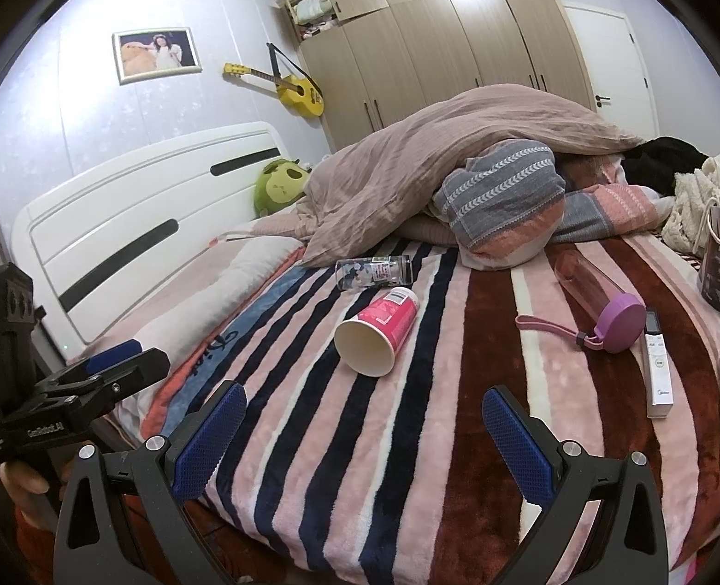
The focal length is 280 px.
Does point (235,104) sit beyond the 55 cm mark from the camera? Write 1 for yes and 0 for no.
1
I need to know if point (234,189) is closer than 50 cm to the camera. Write 1 for yes and 0 for no.
0
distance point (234,189) and point (431,101)
[cm] Leave out the unit.
153.5
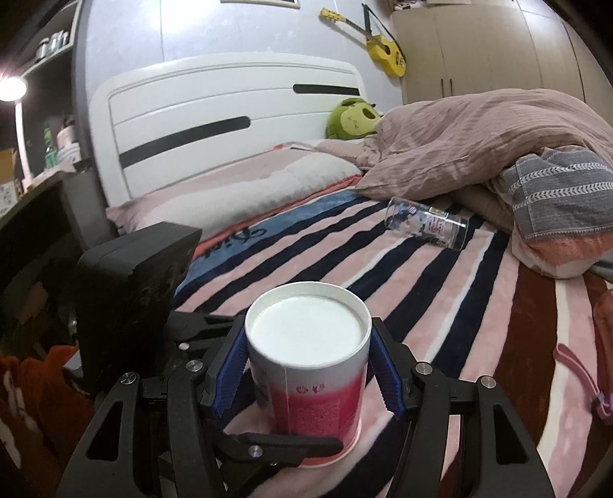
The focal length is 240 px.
Does point (255,223) sit beyond the 30 cm mark from the camera? Write 1 for yes and 0 for no.
1
I need to know if point (249,414) is closer than 30 cm to the camera. Write 1 for yes and 0 for no.
1
distance point (225,366) and point (206,187)
[cm] Leave out the unit.
58.3
